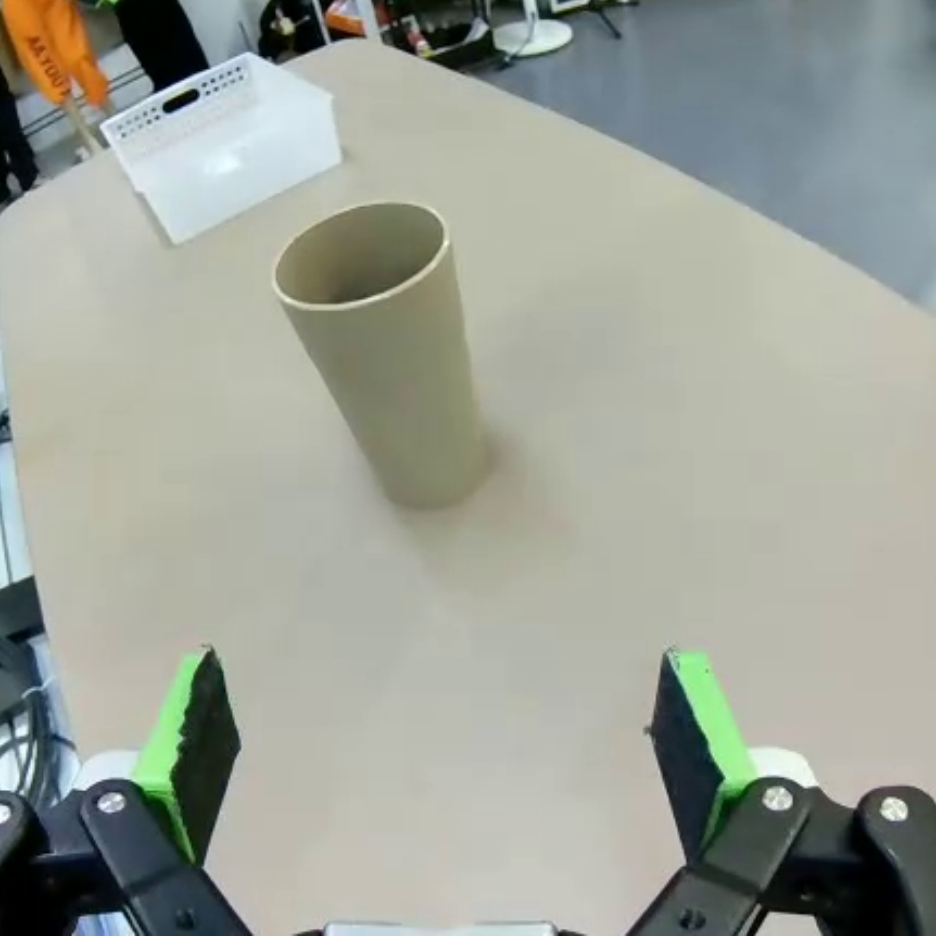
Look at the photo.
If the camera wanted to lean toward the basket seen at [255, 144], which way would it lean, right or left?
left

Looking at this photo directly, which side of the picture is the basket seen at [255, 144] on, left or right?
left

